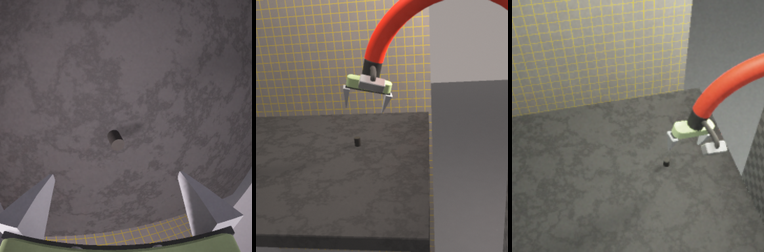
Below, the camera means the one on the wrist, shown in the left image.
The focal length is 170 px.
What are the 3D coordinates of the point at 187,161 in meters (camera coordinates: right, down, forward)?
(0.133, 0.076, 0.339)

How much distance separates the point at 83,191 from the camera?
11.14 inches

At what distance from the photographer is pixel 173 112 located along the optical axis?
0.857ft

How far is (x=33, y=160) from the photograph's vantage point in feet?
0.724

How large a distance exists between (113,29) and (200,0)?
0.146 m

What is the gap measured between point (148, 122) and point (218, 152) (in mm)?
241

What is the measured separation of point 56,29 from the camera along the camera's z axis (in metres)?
0.153

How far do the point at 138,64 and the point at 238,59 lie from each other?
8.41 inches

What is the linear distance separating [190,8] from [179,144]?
23.5 centimetres

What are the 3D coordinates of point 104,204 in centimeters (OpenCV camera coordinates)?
(-4.5, 16.3, 32.0)

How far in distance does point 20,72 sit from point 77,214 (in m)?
0.296

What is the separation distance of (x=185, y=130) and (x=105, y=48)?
0.198 meters

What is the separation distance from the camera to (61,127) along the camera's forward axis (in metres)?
0.211

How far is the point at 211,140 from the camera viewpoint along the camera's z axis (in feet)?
1.100

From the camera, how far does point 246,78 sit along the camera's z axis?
0.286m

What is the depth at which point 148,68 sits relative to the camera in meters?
0.212

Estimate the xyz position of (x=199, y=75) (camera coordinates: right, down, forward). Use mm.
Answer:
(120, -82, 243)

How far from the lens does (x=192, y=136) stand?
30.5 cm
